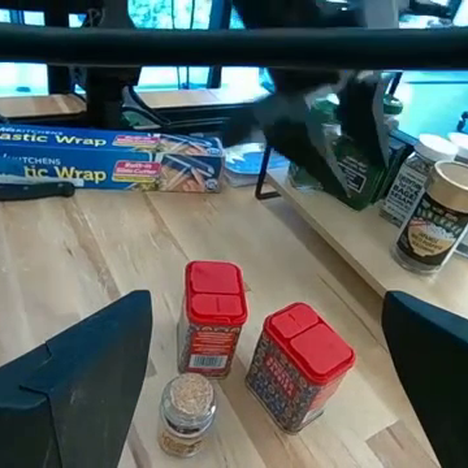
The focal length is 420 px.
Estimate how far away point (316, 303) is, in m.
0.46
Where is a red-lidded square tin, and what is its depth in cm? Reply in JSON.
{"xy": [304, 358], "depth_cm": 30.3}
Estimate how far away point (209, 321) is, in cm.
31.7
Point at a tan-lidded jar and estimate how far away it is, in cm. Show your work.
Position in the image: (460, 187)
Endpoints: (414, 204), (464, 231)
Size in the image = sqrt((464 - 414)^2 + (231 - 204)^2) = 57 px
Physical size ≈ 5.4 cm
Distance from the camera = focal length * physical size / size in the image = 420 * 5.4 / 57 = 39.8 cm
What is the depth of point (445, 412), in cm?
8.1
